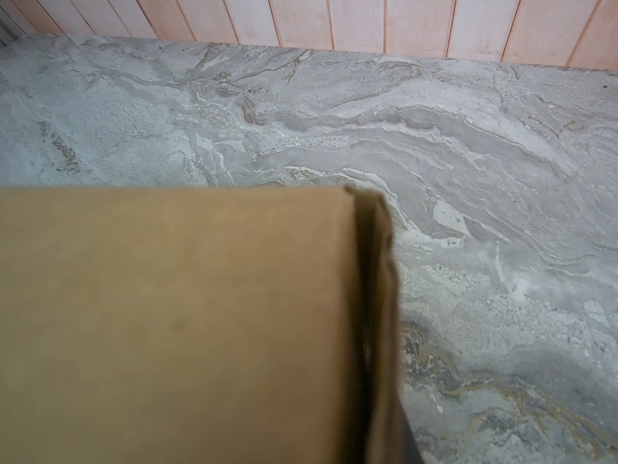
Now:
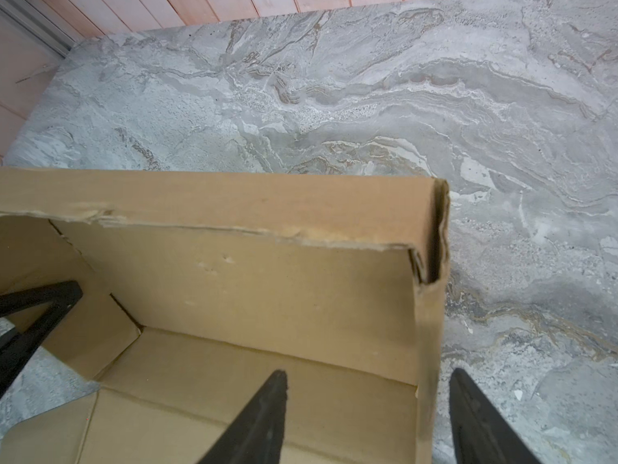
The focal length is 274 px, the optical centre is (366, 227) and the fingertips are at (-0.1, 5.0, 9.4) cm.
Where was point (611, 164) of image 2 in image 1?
[586, 224]
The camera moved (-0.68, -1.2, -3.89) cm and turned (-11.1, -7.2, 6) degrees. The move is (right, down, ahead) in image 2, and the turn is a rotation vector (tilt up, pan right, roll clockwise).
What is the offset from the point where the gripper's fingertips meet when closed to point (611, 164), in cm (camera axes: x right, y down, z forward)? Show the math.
Match in image 1: (586, 224)
Lens distortion: small
Corrected for the turn = (586, 224) rotated by (11.1, 7.2, -6) degrees = (653, 137)
Disparity in x = 653 - 611 = 42 px
Pixels from centre = 653 - 366 = 287 px
Depth = (focal length * move right - pixels from centre * move ahead) / disparity = (274 * (-0.68) - 287 * (-3.89)) / 42 = (-186.32 - (-1116.43)) / 42 = 930.11 / 42 = 22.1 cm
Right of the camera ~ 19.9 cm
Down from the camera ~ -4.8 cm
Offset = (right, down, depth) - fingertips = (19.9, -4.8, 22.1) - (-0.1, 5.0, 9.4) = (20.0, -9.8, 12.7) cm
If I closed now, would that point be between the fingertips? no
